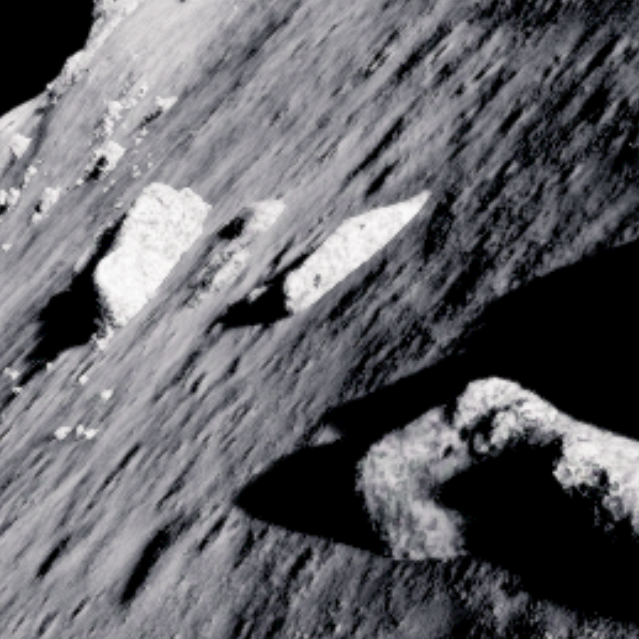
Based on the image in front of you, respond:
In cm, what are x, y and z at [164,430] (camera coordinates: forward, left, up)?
(1449, 298, -211)

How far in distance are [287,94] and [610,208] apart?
25.0m

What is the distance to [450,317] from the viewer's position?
1104 centimetres

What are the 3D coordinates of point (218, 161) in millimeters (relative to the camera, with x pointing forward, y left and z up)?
(33365, 4455, 6556)

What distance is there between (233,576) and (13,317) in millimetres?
32575

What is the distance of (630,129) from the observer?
11.8 m

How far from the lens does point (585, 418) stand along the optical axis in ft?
24.8

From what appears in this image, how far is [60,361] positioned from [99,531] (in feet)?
40.4

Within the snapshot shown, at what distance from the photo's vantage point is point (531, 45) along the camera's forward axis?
697 inches

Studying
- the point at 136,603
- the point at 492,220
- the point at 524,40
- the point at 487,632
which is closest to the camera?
the point at 487,632

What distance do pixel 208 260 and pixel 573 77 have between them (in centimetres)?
1035

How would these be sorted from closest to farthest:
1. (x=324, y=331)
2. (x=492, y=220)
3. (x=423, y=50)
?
(x=492, y=220) → (x=324, y=331) → (x=423, y=50)

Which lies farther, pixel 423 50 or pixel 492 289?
pixel 423 50

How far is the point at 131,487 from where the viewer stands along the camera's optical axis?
13452 millimetres

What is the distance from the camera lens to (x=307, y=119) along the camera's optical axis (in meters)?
28.0

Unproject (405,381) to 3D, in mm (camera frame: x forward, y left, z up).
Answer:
(10490, -1026, -824)

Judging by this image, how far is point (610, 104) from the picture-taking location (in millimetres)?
12781

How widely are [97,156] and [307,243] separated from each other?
54966mm

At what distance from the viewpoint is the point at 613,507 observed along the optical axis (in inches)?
248

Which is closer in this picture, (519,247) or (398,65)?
(519,247)

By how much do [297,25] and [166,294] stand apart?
2872 cm

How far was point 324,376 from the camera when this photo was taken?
1217 centimetres

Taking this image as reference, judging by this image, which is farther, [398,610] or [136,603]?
[136,603]
